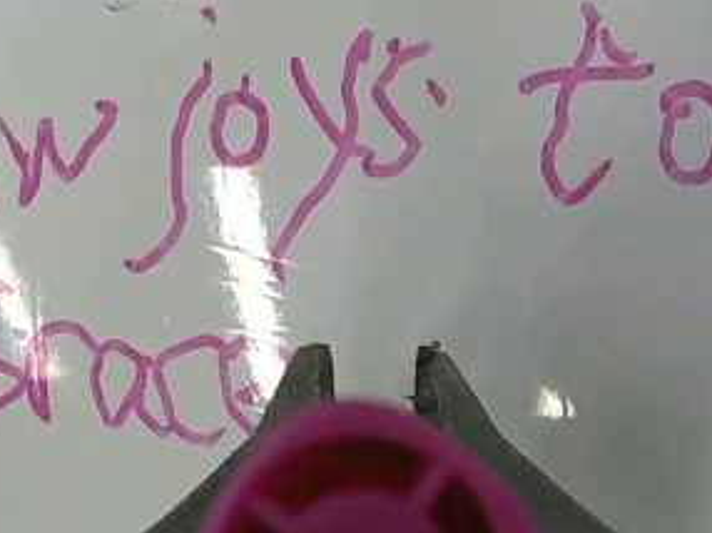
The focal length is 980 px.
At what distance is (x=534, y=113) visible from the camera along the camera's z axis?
18.4 centimetres

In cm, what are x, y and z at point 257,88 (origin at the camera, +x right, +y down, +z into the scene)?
(-2.0, -3.6, 19.8)

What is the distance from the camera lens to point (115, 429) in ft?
0.74

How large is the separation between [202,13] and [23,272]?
7.4cm

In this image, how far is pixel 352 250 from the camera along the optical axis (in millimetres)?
199

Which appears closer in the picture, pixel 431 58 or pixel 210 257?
pixel 431 58

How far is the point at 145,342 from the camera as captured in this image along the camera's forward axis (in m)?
0.22

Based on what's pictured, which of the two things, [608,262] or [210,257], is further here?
[210,257]

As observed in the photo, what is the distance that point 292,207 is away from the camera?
201 mm

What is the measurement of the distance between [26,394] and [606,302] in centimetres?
13.5

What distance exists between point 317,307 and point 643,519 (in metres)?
0.08

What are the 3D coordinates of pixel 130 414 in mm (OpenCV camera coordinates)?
(-51, 34, 225)

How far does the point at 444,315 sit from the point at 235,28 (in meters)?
0.07

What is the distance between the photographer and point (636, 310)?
0.18 meters

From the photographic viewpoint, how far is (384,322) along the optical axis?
0.20m

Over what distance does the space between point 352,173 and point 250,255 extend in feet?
0.10

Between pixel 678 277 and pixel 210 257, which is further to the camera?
pixel 210 257

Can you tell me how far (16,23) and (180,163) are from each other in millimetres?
47

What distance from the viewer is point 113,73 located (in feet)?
0.68

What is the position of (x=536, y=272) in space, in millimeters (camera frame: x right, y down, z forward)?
(35, 1, 187)

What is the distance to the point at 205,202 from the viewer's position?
0.677 ft
